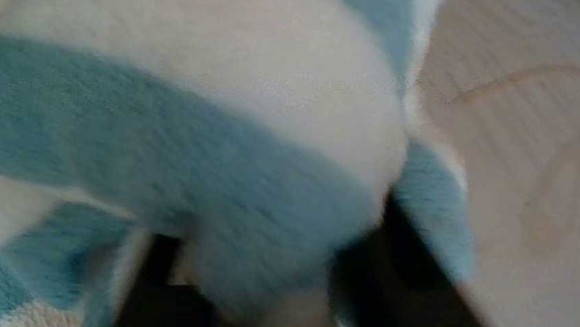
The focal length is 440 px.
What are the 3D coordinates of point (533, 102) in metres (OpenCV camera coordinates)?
(0.172, -0.044, 0.338)

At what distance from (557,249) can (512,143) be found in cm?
7.4

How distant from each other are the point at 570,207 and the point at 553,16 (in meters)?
0.167

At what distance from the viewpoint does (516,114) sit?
330mm

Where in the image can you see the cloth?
(270, 274)

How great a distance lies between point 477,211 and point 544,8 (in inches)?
7.93

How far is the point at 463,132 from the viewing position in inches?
12.33

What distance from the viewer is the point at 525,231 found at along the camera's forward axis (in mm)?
290

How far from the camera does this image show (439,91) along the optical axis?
1.066ft

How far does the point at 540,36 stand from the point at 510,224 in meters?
0.167

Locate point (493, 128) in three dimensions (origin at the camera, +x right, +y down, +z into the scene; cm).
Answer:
(13.7, -2.4, 32.0)

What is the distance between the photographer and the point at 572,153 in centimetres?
32.5

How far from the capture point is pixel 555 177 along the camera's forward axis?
0.313 metres

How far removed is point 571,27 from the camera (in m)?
0.379

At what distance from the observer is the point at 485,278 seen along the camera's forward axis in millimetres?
271
